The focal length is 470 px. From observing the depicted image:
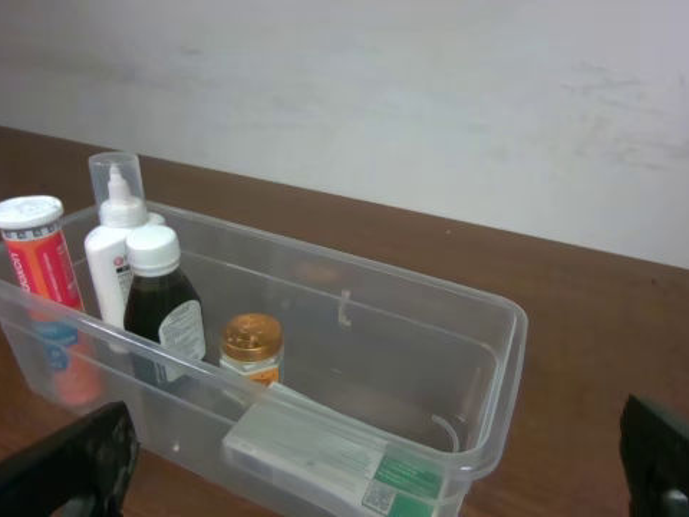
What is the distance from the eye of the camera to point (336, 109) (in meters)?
0.626

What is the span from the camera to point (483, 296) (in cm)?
26.0

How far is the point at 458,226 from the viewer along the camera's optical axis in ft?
2.008

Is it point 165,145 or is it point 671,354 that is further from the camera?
point 165,145

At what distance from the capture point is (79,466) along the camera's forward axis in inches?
3.01

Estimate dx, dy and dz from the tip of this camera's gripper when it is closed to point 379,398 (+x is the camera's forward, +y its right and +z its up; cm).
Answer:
(24.0, 2.2, -6.6)

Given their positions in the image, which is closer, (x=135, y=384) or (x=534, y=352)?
(x=135, y=384)

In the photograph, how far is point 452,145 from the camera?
587 millimetres

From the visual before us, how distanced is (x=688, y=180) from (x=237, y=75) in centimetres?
58.3

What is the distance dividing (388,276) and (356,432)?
0.112 metres

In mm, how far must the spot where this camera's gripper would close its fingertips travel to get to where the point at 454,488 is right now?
127

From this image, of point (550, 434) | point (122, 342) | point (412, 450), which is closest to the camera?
point (412, 450)

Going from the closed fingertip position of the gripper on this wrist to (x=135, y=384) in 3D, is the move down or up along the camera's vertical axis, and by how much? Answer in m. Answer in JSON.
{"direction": "down", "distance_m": 0.033}

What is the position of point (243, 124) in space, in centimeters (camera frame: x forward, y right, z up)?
(69.1, -14.9, 19.8)

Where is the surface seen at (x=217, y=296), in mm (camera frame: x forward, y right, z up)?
(375, -101, -30)

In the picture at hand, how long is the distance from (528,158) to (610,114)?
9.8cm

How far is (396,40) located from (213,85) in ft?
0.926

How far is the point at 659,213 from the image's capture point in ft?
1.732

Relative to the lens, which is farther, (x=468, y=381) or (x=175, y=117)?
(x=175, y=117)

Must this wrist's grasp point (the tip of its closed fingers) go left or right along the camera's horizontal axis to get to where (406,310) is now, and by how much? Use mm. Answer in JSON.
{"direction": "right", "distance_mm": 36}

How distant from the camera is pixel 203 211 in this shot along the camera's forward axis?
0.607 meters

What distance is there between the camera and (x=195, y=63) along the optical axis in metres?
0.677

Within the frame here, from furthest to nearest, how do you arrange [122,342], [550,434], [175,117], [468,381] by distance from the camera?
[175,117], [550,434], [468,381], [122,342]

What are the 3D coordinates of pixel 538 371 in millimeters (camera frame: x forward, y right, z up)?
(373, 159, -92)

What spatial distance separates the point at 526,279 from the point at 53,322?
431 millimetres

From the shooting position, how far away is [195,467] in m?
0.279

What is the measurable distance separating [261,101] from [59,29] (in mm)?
370
